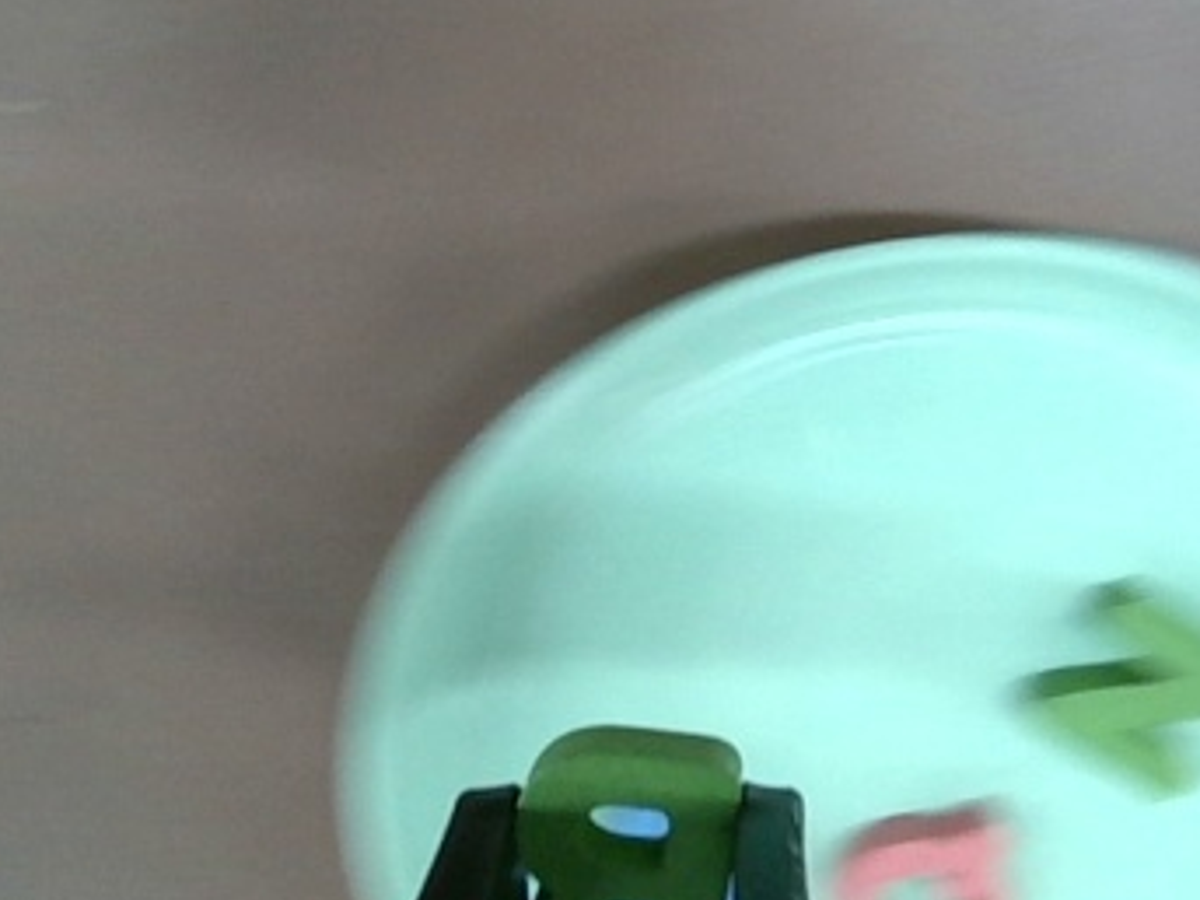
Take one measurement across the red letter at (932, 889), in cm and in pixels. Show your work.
True size ~ 3.2 cm
Endpoints: (834, 889), (1009, 889)
Apparent size = 1009 - 834 = 175 px
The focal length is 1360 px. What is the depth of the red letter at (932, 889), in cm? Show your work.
Distance from the camera = focal length * true size / apparent size = 1360 * 3.2 / 175 = 24.9 cm
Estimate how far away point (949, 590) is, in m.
0.231
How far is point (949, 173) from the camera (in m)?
0.214
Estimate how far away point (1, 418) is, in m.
0.236
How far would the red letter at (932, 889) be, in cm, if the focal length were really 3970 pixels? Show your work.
Distance from the camera = focal length * true size / apparent size = 3970 * 3.2 / 175 = 72.6 cm
